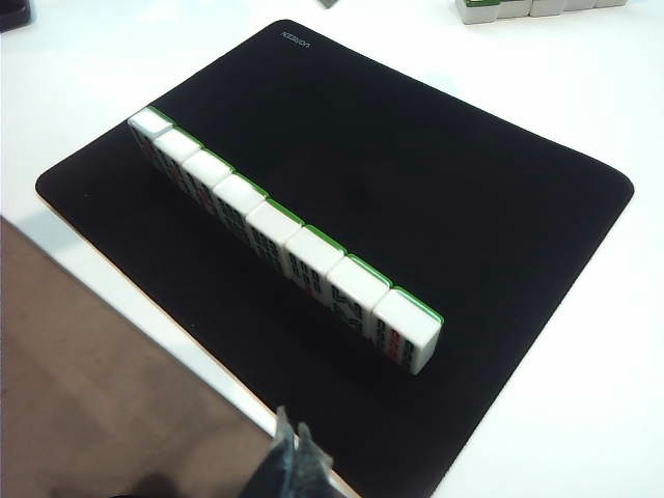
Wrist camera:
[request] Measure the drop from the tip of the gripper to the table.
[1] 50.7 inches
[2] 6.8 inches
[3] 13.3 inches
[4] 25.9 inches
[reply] 2
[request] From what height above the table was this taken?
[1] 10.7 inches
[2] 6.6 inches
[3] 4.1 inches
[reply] 1
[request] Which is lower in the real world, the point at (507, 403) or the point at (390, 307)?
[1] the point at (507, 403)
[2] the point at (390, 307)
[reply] 1
